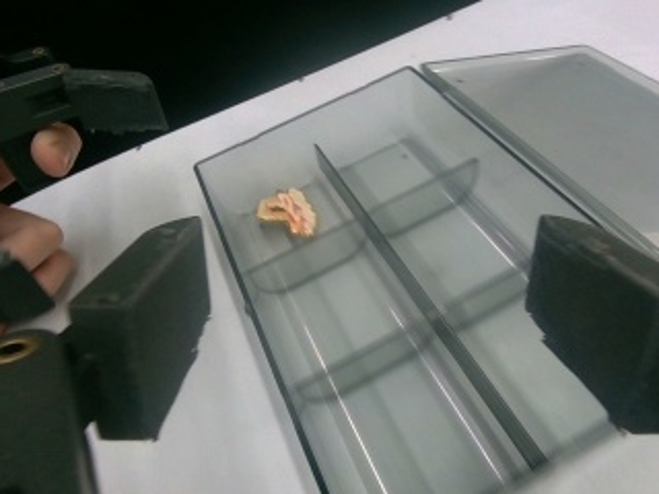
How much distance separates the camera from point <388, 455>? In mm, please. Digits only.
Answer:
163
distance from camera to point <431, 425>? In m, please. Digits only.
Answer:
0.166
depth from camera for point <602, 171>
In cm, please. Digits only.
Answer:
22.1
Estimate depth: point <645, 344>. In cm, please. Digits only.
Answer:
7.0
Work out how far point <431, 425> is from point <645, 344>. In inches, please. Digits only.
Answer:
4.3
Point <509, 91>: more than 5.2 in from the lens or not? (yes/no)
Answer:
yes
